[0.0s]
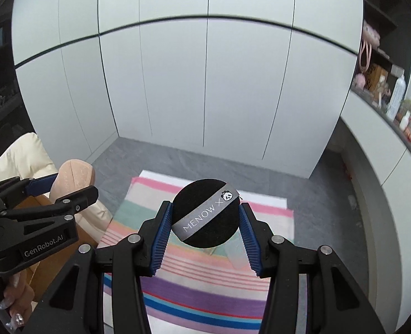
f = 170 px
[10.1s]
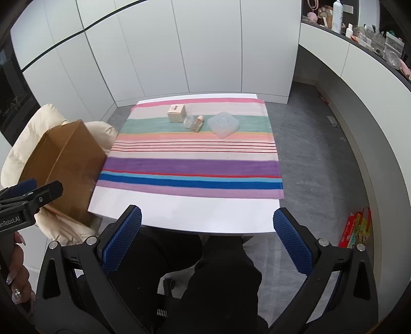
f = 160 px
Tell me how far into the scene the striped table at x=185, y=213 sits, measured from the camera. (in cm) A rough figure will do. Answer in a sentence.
The striped table at x=185, y=213 is at a depth of 36 cm.
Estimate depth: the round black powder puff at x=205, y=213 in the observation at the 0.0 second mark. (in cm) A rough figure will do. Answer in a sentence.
The range from the camera to the round black powder puff at x=205, y=213 in the observation at the 0.0 second mark is 11 cm.
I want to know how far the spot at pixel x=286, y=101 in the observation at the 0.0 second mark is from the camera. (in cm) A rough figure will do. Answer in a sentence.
The photo places the spot at pixel x=286, y=101 in the observation at the 0.0 second mark at a depth of 91 cm.
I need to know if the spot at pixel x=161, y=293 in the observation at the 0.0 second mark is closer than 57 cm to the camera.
Yes
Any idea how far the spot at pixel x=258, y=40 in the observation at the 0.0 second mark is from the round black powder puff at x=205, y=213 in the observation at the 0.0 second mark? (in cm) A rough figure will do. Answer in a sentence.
Between the spot at pixel x=258, y=40 in the observation at the 0.0 second mark and the round black powder puff at x=205, y=213 in the observation at the 0.0 second mark, the distance is 99 cm.
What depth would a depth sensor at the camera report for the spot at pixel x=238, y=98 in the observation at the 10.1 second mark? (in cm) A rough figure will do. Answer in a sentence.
The photo places the spot at pixel x=238, y=98 in the observation at the 10.1 second mark at a depth of 60 cm.
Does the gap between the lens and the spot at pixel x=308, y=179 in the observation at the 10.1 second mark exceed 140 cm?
No
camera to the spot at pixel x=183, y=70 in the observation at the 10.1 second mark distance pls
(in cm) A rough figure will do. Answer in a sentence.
The photo places the spot at pixel x=183, y=70 in the observation at the 10.1 second mark at a depth of 117 cm.
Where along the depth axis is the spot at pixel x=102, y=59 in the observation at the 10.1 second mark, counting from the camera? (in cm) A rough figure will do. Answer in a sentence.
The depth of the spot at pixel x=102, y=59 in the observation at the 10.1 second mark is 104 cm.
